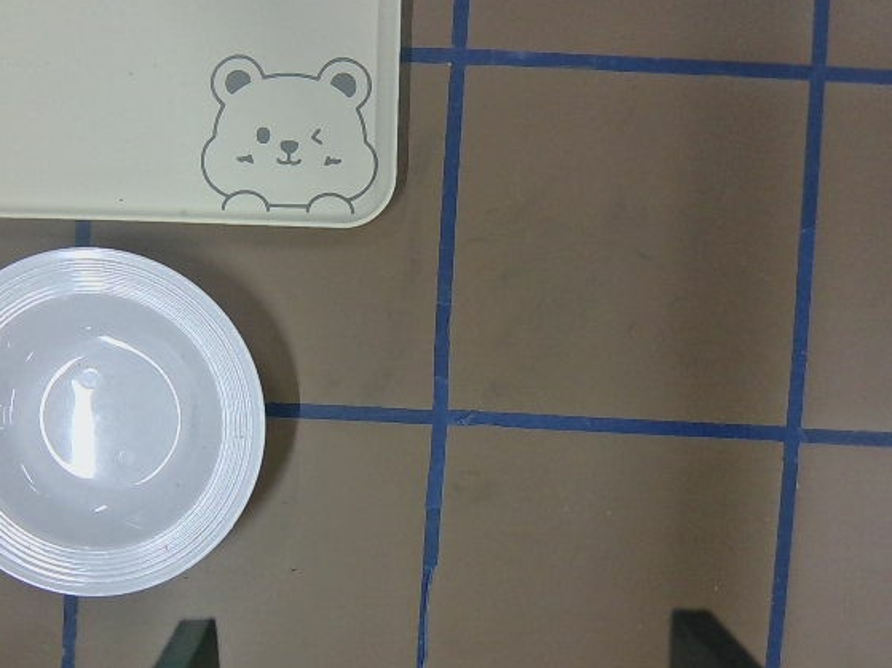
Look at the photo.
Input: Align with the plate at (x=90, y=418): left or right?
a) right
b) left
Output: b
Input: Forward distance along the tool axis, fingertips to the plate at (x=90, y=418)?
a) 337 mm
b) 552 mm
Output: a
